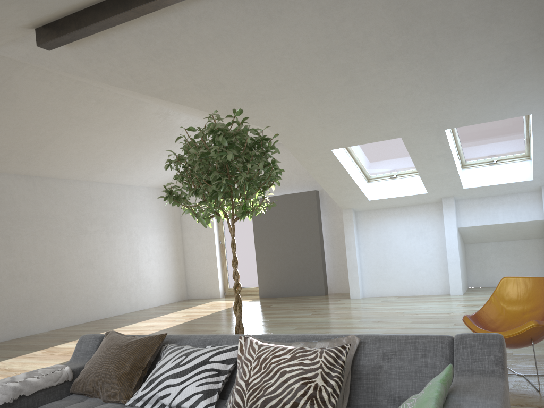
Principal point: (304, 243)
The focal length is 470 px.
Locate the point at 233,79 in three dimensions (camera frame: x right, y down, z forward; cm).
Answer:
(-85, -195, 562)

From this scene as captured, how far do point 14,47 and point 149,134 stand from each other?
342 cm

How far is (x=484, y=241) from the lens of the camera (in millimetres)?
8856

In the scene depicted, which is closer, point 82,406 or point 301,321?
point 82,406

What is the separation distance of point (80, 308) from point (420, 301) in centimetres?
633

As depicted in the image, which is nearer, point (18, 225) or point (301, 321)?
point (301, 321)

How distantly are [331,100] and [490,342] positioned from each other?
14.7ft

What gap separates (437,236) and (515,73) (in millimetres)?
3706

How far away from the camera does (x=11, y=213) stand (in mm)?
7937

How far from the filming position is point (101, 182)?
9713 millimetres

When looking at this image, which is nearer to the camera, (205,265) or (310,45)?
(310,45)

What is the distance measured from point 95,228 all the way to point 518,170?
7.91 m

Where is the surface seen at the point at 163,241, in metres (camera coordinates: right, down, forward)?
(-3.36, -0.04, 11.26)

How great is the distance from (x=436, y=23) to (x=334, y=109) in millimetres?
1754

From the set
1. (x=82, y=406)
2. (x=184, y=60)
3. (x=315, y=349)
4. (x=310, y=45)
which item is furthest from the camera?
(x=184, y=60)

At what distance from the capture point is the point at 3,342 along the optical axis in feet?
24.6

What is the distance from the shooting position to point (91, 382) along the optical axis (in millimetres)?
2567

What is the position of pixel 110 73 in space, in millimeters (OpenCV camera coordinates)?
(-2333, -2041, 5659)

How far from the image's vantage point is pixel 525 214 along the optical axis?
7.85m

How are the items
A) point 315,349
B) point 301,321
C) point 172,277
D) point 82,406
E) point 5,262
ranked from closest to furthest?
point 315,349
point 82,406
point 301,321
point 5,262
point 172,277

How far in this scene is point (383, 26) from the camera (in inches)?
185

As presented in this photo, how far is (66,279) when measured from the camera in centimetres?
879

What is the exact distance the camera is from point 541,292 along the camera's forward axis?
3.69 m
